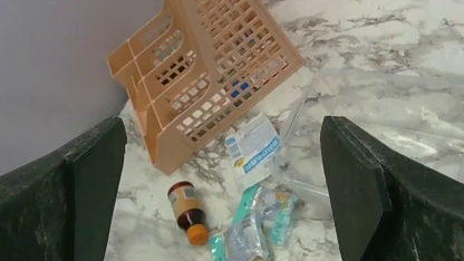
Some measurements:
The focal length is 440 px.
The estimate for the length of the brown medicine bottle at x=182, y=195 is 4 inches.
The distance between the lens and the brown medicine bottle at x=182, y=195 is 27 inches.
